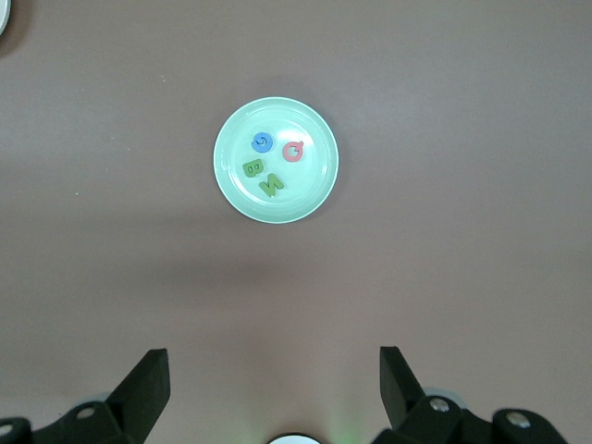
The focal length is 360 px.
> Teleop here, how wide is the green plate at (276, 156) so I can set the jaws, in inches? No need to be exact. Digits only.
8
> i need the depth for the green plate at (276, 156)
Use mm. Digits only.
588
